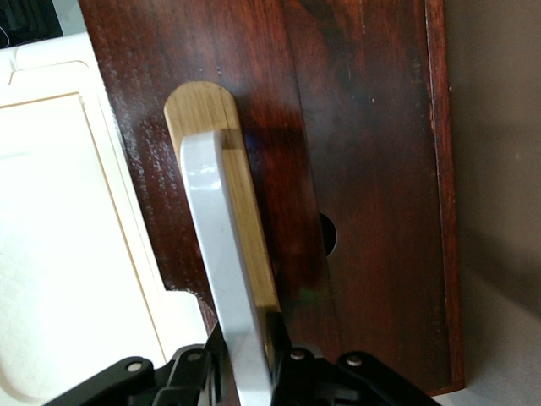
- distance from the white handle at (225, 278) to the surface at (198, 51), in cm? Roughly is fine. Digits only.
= 9
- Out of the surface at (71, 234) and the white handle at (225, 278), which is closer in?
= white handle at (225, 278)
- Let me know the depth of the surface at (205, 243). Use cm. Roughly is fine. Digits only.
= 11
